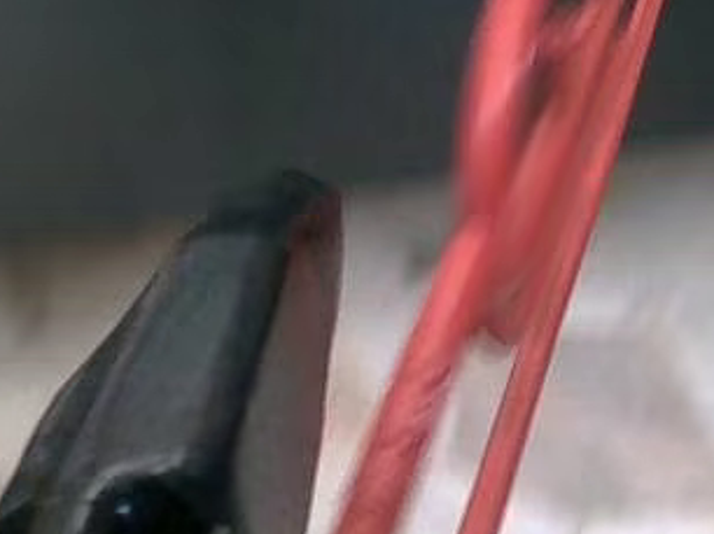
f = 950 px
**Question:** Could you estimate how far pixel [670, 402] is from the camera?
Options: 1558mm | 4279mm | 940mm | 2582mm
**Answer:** 940mm

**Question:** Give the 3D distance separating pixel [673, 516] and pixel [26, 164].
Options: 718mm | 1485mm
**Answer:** 718mm

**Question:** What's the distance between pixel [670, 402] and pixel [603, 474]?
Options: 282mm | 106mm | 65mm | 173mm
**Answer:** 106mm

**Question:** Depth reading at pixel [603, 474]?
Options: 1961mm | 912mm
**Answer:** 912mm

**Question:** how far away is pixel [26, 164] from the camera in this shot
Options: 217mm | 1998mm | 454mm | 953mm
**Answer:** 953mm

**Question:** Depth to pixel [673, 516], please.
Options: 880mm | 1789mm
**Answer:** 880mm

